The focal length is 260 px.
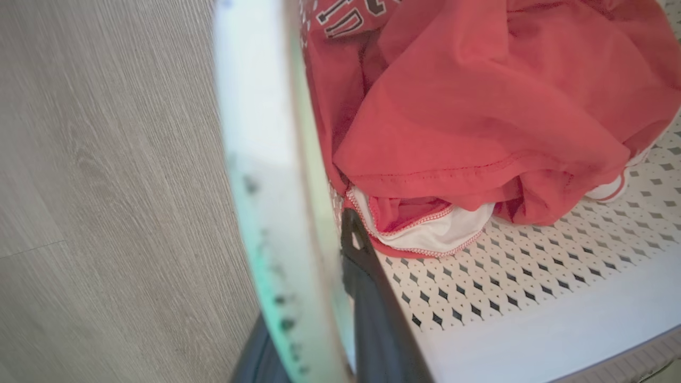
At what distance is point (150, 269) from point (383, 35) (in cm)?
39.1

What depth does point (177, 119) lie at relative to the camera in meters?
0.30

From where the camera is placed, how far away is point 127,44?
27.3cm

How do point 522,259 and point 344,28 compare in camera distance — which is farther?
point 522,259

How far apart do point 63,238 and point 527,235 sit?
49.5 centimetres

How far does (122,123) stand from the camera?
0.29 m

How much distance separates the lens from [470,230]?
0.17 m

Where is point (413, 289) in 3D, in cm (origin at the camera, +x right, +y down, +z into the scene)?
(4.5, 6.5, 15.6)

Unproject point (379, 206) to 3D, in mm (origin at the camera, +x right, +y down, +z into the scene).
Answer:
(24, 14, 154)

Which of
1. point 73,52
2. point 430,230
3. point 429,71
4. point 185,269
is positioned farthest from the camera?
point 185,269

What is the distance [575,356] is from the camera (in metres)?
0.11

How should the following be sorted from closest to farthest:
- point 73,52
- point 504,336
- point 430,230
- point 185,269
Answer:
point 504,336
point 430,230
point 73,52
point 185,269

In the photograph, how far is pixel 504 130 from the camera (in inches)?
4.83

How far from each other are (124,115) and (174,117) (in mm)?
55

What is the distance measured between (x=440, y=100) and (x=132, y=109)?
0.33 meters

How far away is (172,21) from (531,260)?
39.6 centimetres

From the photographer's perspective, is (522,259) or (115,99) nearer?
(522,259)

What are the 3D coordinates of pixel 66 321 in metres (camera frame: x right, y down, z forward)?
(-0.377, 0.194, 0.336)

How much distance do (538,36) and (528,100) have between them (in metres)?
0.04

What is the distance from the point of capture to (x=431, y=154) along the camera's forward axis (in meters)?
0.13

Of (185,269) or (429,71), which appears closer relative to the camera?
(429,71)

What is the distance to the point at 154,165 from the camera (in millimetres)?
306

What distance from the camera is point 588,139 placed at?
0.12 meters
